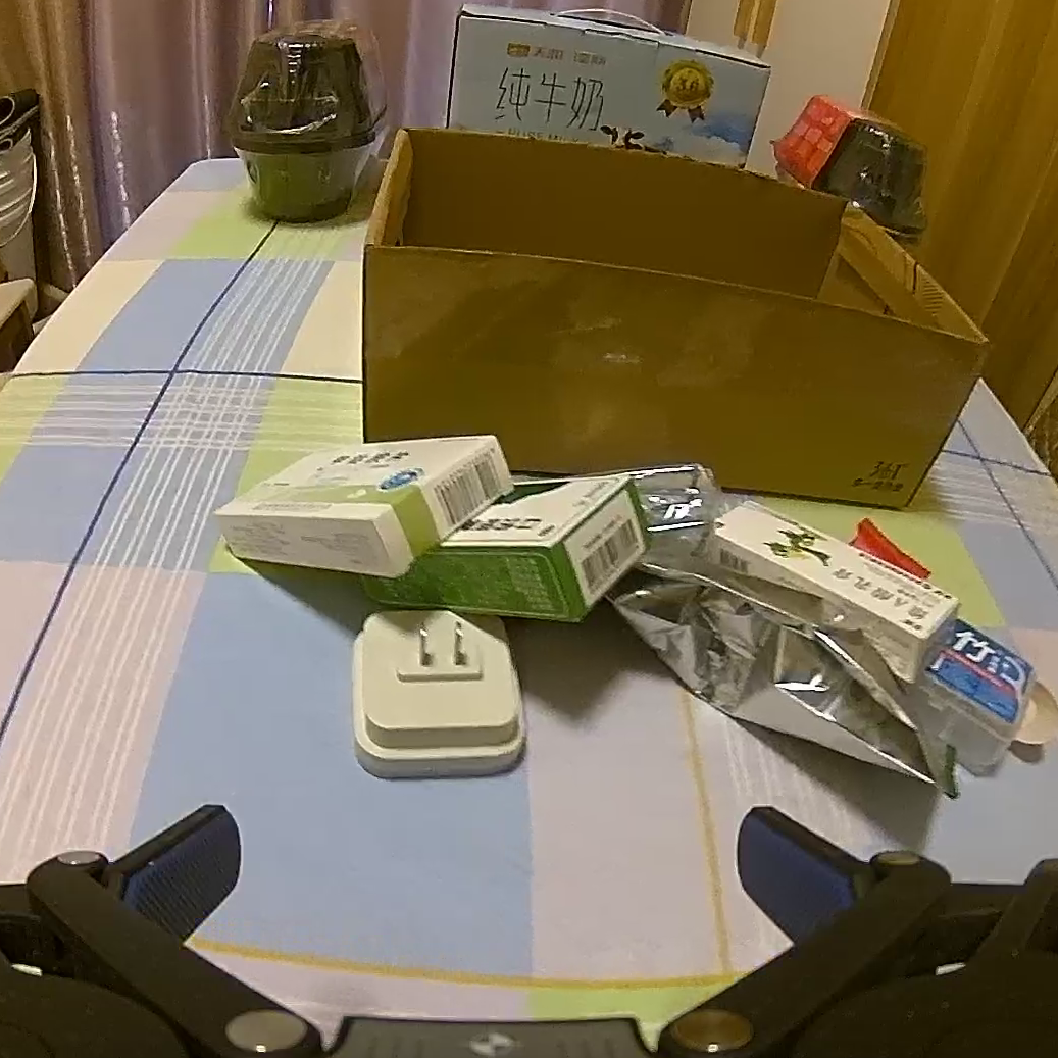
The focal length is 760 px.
How far do you reckon the white plug adapter at (440, 700) is from the small white carton at (833, 588)? Report lengths in inches. Just the number. -> 7
the white plug adapter broader than 3 in -> no
Which is closer: the white-green carton at (368, 506), the milk carton case? -> white-green carton
Which object lies further away from the lens, the open cardboard box or the silver foil pouch? -> open cardboard box
Work out whether the green carton at (516, 567) or the small white carton at (833, 588) is the more distant one. -> small white carton
